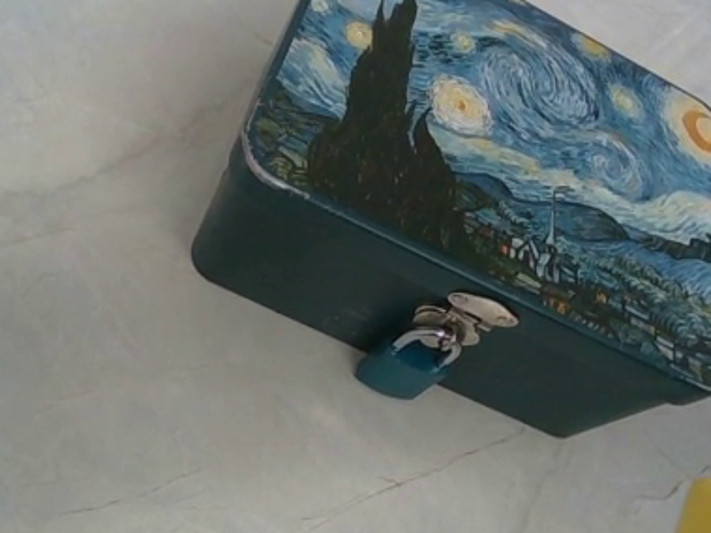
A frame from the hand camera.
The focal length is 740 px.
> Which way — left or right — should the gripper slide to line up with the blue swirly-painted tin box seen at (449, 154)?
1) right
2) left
1
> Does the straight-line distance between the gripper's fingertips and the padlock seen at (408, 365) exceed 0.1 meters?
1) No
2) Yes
2
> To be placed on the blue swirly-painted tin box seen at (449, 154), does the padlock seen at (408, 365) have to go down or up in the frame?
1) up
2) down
1
